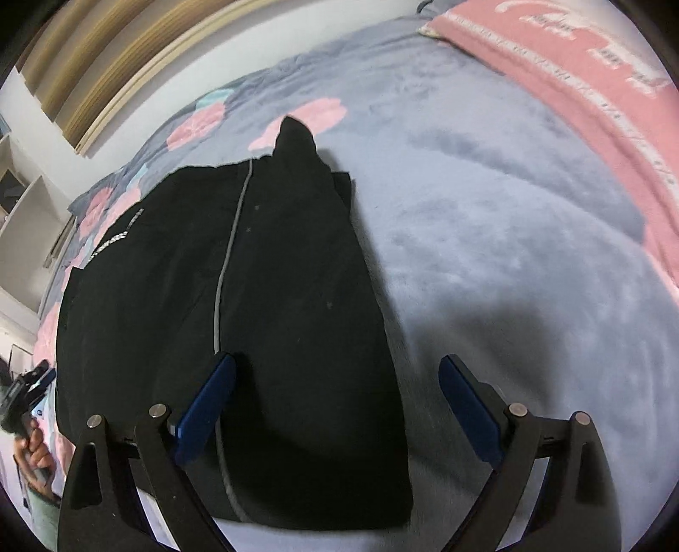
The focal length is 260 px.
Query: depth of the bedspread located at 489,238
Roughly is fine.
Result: 16 centimeters.
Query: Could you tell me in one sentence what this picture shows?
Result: A dark gripper with blue pads reaches towards a black piece of clothing laid out on a bed with a greyish-blue, pink-patterned cover.
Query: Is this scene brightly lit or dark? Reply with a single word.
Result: Bright
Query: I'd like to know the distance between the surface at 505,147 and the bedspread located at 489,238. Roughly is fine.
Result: 12 centimeters.
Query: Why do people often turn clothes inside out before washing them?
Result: To help protect the colour
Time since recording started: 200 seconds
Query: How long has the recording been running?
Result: It has been running for 200 seconds.
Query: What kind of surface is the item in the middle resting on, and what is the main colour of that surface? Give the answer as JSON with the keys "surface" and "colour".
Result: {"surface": "bed", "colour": "greyish blue"}
